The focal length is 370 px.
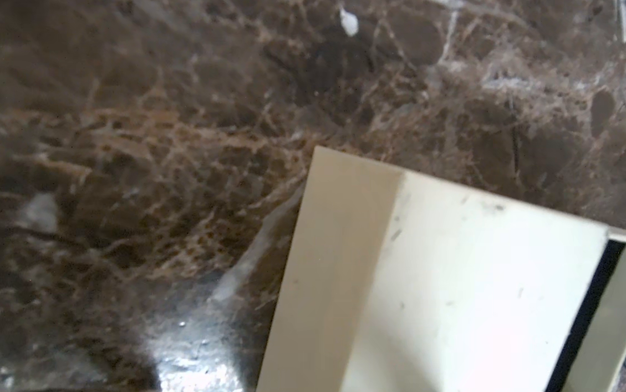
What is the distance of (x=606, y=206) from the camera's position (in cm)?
17.7

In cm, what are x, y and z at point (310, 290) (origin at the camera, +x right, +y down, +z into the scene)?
(-0.1, 2.2, 9.1)

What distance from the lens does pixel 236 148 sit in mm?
91

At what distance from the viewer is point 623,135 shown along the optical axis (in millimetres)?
169

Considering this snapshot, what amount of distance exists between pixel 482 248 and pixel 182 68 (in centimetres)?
7.6

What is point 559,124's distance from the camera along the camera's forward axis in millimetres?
147

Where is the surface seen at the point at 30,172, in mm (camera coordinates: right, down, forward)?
(-57, -4, 73)

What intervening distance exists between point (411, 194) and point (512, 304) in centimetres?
4.6

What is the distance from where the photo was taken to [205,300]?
0.315ft

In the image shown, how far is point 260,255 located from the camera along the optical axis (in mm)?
100

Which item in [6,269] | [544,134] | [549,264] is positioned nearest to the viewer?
[6,269]

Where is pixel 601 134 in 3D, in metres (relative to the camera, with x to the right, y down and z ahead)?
(0.118, -0.023, 0.162)

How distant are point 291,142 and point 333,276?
35 mm

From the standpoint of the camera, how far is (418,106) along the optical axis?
4.52 inches

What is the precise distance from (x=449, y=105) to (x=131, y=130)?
0.302ft

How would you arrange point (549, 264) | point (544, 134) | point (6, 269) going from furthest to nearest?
point (544, 134), point (549, 264), point (6, 269)

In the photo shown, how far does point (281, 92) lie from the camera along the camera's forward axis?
94mm

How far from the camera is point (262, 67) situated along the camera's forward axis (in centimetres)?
9.1

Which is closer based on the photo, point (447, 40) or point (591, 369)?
point (447, 40)

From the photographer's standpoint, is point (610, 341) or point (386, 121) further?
point (610, 341)

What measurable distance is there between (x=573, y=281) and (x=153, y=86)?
0.117m

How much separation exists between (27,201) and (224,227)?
4.2 cm
